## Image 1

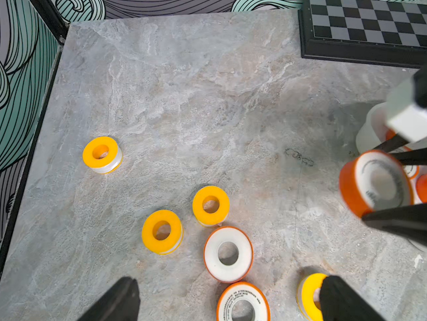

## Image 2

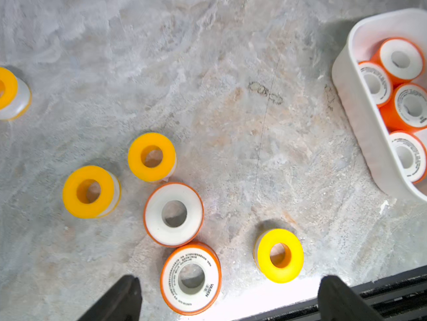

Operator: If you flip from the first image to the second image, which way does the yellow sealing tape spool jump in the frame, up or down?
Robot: down
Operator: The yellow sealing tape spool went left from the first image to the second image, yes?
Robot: no
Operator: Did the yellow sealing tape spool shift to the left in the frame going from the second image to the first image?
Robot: yes
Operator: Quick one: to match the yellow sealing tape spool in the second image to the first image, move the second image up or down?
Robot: up
